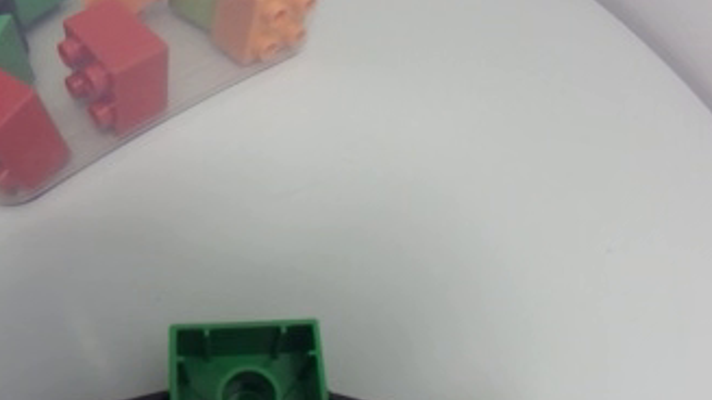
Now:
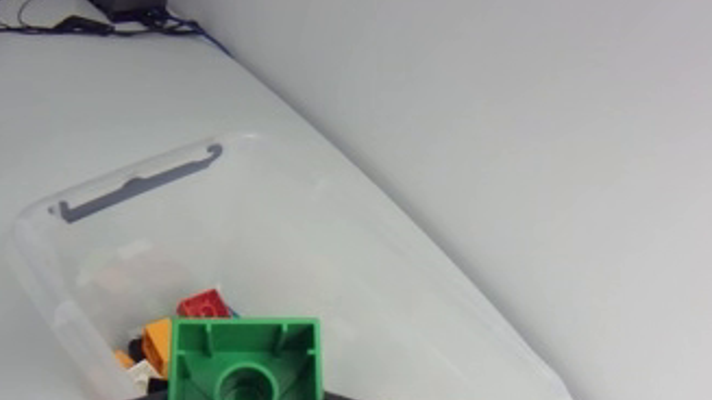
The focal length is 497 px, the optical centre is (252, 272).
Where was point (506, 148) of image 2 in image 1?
out of view
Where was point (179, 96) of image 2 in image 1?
out of view
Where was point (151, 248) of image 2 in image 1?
out of view
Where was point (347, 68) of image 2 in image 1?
out of view
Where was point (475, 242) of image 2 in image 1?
out of view
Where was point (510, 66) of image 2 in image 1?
out of view
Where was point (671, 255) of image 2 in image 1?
out of view
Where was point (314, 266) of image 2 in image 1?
out of view
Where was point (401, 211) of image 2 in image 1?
out of view
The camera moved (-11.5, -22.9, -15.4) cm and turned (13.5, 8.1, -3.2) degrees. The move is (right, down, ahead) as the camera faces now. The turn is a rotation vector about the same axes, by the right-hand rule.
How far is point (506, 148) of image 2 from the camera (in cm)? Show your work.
Match in image 1: out of view, so can't triangulate
Depth by eye ≈ 47.7 cm
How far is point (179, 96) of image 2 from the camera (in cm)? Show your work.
Match in image 1: out of view, so can't triangulate
Depth by eye ≈ 69.1 cm
